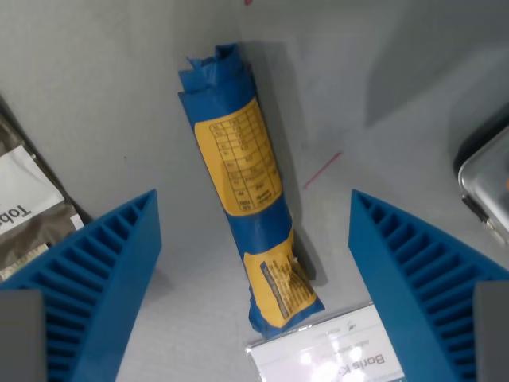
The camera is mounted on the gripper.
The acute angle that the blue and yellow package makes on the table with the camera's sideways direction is 72°.
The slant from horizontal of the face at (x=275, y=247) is 19°.
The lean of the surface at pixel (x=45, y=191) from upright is 85°.
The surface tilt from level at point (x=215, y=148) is 34°.
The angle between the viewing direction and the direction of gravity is 22°.
